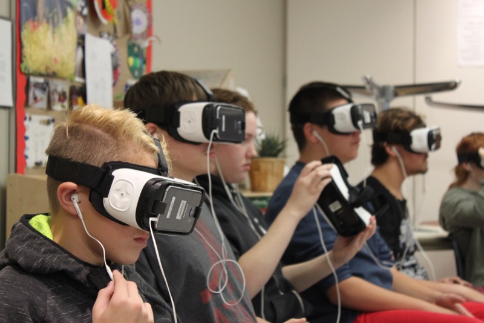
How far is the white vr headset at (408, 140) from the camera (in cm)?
262.3
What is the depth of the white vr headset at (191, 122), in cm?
147.2
